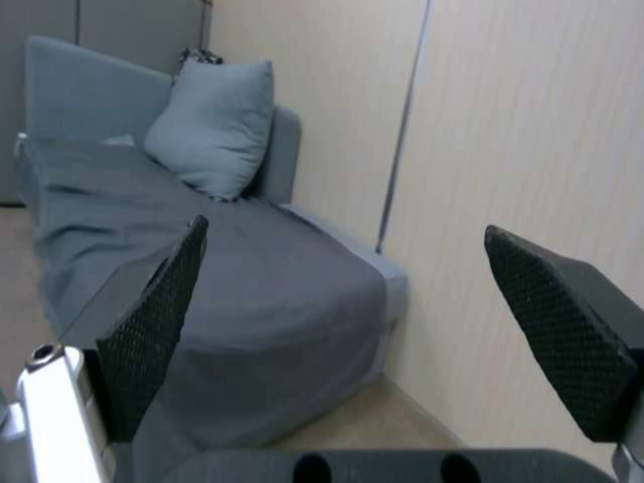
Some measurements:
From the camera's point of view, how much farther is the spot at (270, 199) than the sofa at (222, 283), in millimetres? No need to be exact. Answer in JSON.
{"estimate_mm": 657}
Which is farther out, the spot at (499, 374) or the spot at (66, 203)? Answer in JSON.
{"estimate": "spot at (499, 374)"}
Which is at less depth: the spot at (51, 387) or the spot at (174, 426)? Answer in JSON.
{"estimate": "spot at (51, 387)"}
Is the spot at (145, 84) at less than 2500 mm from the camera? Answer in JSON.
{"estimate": true}
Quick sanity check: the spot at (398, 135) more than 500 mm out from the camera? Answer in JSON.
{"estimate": true}
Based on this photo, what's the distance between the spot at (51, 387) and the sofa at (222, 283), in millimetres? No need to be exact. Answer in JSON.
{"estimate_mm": 561}
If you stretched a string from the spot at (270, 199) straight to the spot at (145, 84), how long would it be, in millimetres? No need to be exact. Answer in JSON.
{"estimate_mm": 776}
